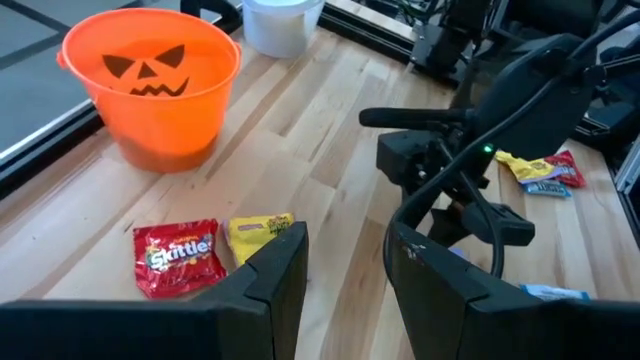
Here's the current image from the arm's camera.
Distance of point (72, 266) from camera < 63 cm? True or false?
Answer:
True
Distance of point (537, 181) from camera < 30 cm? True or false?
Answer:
False
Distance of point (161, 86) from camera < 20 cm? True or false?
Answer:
False
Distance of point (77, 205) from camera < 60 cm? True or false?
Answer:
True
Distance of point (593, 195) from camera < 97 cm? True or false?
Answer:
True
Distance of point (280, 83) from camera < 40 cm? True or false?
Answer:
False
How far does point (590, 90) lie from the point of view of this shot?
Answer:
19.7 cm
